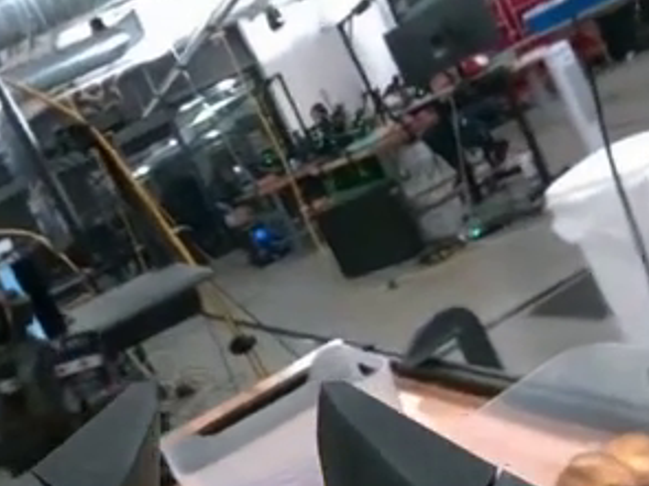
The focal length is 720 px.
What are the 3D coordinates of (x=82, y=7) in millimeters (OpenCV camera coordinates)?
(-1562, -1525, 4505)

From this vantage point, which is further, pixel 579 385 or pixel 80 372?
pixel 80 372

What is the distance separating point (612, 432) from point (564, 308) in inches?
102.47

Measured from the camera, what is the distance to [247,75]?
17.827 feet

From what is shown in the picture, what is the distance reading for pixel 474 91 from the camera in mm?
4531

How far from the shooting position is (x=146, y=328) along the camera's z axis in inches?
44.92

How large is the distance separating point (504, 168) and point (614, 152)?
2.537 meters

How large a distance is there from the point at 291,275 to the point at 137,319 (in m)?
4.331

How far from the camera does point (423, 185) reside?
4989 mm

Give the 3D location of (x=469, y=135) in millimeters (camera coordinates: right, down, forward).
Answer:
(875, -669, 4824)

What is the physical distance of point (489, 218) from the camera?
4681 mm

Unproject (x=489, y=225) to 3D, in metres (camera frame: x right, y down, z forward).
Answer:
(0.969, -0.097, 4.662)

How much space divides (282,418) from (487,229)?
13.526ft

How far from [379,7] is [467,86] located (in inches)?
47.35

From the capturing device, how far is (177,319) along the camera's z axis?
117.1cm

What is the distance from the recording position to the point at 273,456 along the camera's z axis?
1.791 feet

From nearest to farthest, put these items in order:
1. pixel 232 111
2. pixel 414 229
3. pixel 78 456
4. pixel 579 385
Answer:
pixel 78 456
pixel 579 385
pixel 414 229
pixel 232 111

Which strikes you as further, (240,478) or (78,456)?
(240,478)

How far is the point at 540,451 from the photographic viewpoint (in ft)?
1.744

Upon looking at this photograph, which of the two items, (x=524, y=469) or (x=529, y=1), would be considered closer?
(x=524, y=469)

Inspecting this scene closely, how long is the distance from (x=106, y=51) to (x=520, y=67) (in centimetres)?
275.6

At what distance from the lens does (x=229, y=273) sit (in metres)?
5.933

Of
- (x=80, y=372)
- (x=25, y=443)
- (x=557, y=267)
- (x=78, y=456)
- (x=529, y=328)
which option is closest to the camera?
(x=78, y=456)
